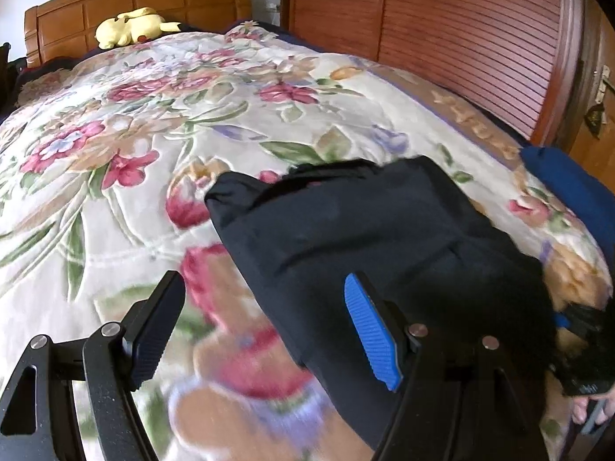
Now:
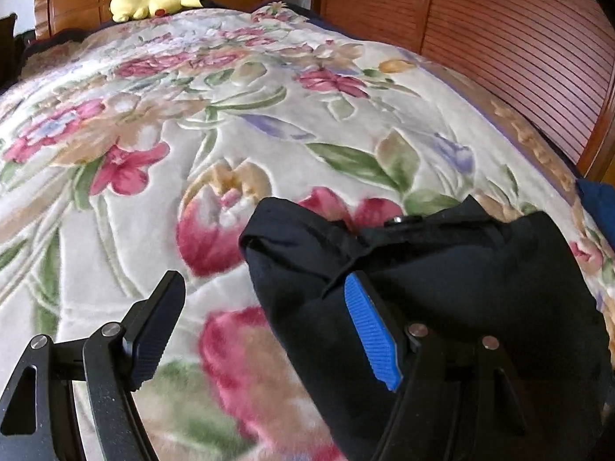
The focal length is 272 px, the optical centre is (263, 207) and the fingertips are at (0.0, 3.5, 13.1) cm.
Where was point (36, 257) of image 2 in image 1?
[64, 231]
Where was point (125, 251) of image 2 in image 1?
[131, 219]
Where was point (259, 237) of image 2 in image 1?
[214, 194]
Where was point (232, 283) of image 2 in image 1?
[203, 231]
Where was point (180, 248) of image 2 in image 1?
[168, 213]
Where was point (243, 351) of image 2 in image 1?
[209, 269]
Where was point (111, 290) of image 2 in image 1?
[122, 243]
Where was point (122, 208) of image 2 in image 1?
[127, 194]
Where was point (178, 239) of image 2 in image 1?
[167, 208]
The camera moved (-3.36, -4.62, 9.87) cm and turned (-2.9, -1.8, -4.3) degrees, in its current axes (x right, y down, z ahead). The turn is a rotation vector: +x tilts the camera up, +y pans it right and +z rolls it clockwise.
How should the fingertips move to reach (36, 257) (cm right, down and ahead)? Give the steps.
In image 1: (64, 231)
Lens distortion: too large to triangulate
Depth by eye ≈ 17.7 cm
Right of the camera ≈ -20.2 cm
Down from the camera ≈ 4.4 cm
Offset = (right, down, depth) - fingertips = (-20.2, 4.4, 17.7) - (0.0, 3.5, 13.1) = (-20.2, 0.9, 4.6) cm
Would closing now pinch that exact spot? no
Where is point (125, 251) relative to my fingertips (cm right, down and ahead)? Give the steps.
In image 1: (131, 219)
Lens distortion: too large to triangulate
Depth by eye ≈ 19.2 cm
Right of the camera ≈ -10.8 cm
Down from the camera ≈ 3.4 cm
Offset = (right, down, depth) - fingertips = (-10.8, 3.4, 19.2) - (0.0, 3.5, 13.1) = (-10.8, -0.1, 6.1) cm
Would closing now pinch that exact spot? no
